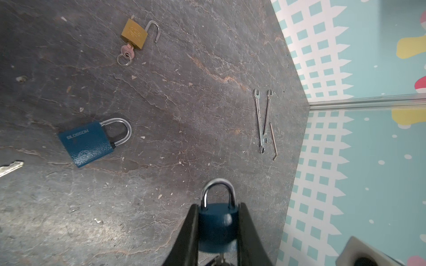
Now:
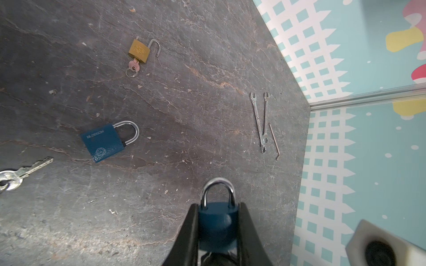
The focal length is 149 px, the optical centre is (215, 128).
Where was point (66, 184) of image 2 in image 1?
[41, 192]
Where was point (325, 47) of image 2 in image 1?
[334, 46]
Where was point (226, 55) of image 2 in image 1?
[233, 46]
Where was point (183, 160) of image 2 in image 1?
[180, 162]
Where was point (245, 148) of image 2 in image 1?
[244, 148]
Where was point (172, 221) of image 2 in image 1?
[165, 227]
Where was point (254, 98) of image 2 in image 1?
[258, 96]
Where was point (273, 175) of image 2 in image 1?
[269, 175]
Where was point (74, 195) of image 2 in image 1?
[51, 204]
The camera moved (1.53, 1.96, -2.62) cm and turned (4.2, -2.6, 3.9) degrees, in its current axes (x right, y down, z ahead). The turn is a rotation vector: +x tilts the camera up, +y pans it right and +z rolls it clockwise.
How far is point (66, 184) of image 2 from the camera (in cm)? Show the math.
Same point in image 1: (41, 192)
Lens distortion: small
Without the rotation = (41, 192) rotated by (-4.2, 2.6, -3.9) degrees = (55, 213)
Disparity in y = 213 - 184 = 29 px
Pixels from centre = 213 - 128 = 85 px
Depth = (focal length * move down - pixels from centre * move ahead) / disparity = (149 * 1.96 - 85 * (-2.62)) / 29 = (292.04 - (-222.7)) / 29 = 514.74 / 29 = 17.7 cm
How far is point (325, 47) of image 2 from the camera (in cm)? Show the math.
Same point in image 1: (334, 46)
Lens distortion: small, but non-square pixels can throw off triangulation
Depth ≈ 53.4 cm
